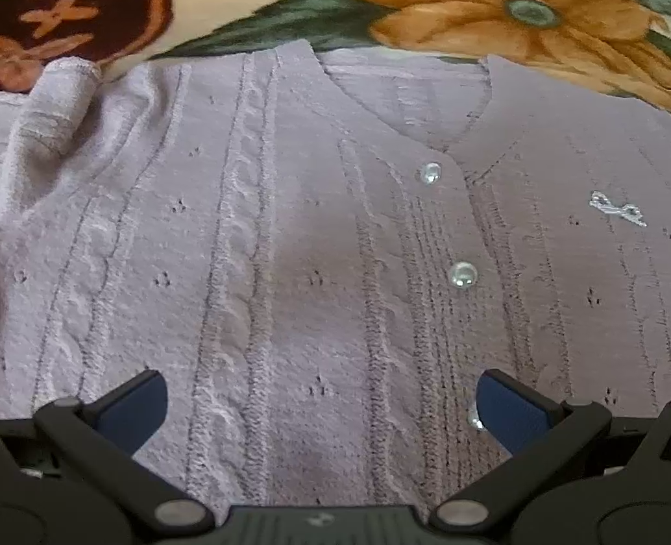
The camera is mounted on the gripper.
Operator: Camera distance of point (140, 496)?
Robot: 6.3 cm.
Operator: In this picture, how far from the camera is point (67, 387)?
Robot: 17.2 cm.
Operator: How far does the camera sit from point (631, 189)?
Robot: 26.3 cm.
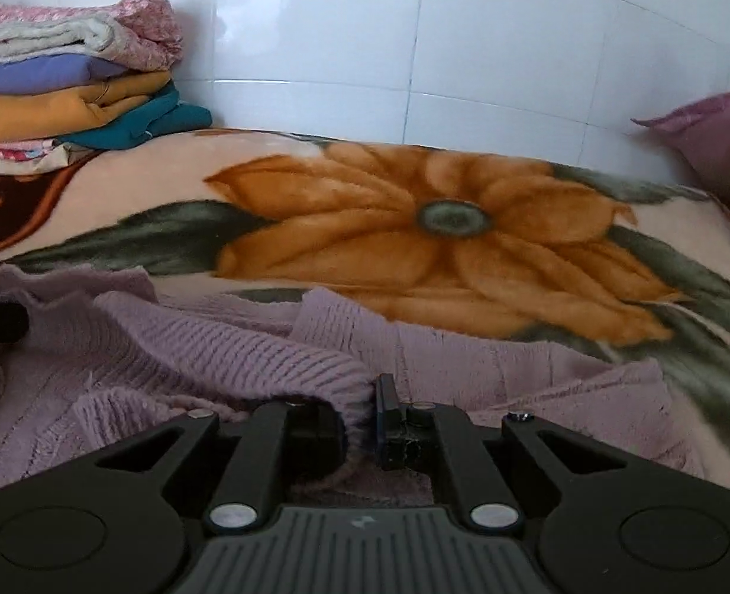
Operator: Camera distance of point (698, 170)?
Robot: 59.6 cm.
Operator: In this picture, how far from the camera is point (645, 39)?
Robot: 57.8 cm.
Operator: How far does the camera sit from point (566, 61)?
Robot: 61.8 cm.
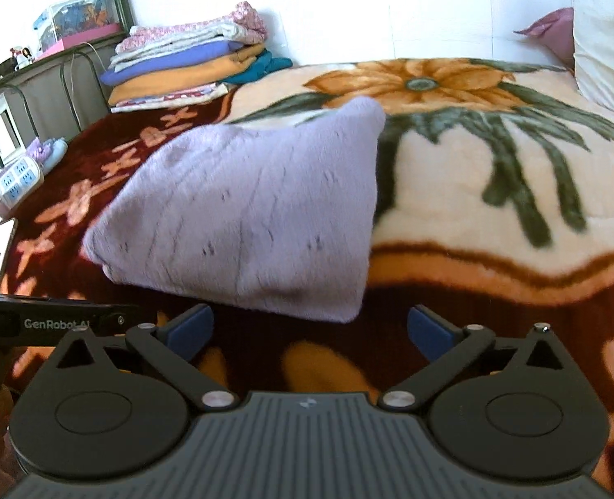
Operator: Camera distance of point (354, 131)?
Robot: 22.7 cm.
Operator: In this picture, how far from the camera is point (505, 334)?
Robot: 16.7 cm.
Operator: How far does the camera sit from point (407, 22)?
Robot: 69.0 cm.
